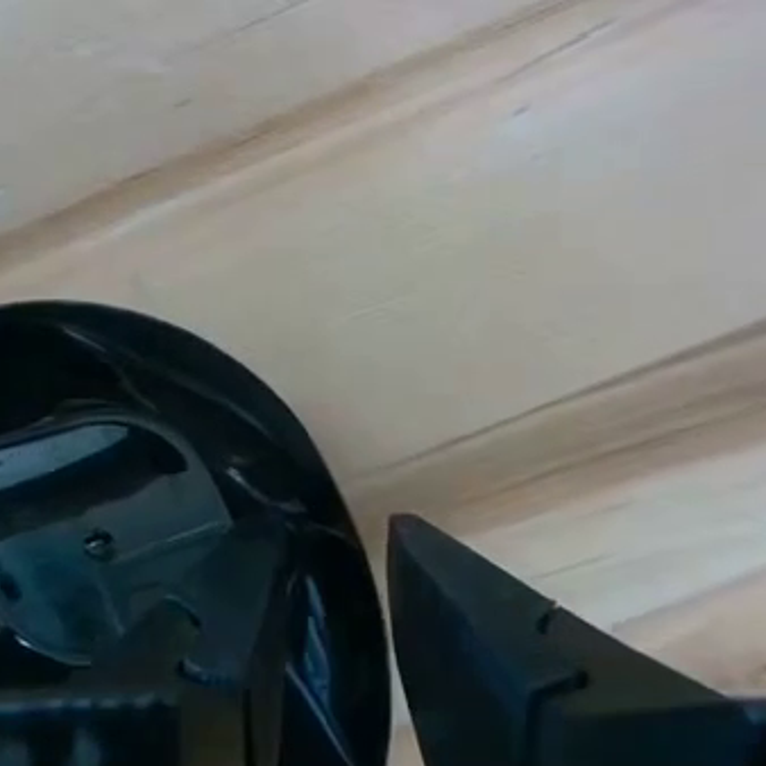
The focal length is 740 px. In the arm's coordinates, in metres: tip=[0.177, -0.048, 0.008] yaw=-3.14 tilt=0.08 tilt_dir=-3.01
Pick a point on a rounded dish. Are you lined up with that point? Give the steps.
Rounded dish: at (3, 522)
Spot straight below the gripper: (338, 519)
Offset right in the picture ≈ -0.052 m
Offset up in the picture ≈ 0.001 m
Picture right, in the arm's axes = (cos(yaw), sin(yaw)) = (cos(-3.14), sin(-3.14)) = (-1.000, -0.002)
Picture up, in the arm's axes = (-sin(yaw), cos(yaw)) = (0.002, -1.000)
Move = offset right × picture right + offset up × picture up = -0.052 × (-1.000, -0.002) + 0.001 × (0.002, -1.000) = (0.052, -0.001) m
Target = tip + move = (0.177, -0.048) + (0.052, -0.001) = (0.229, -0.049) m
Distance to move = √(0.052² + (-0.001)²) = 0.052 m
Lined up (within 0.02 m)? 0.052 ≥ 0.02, so no
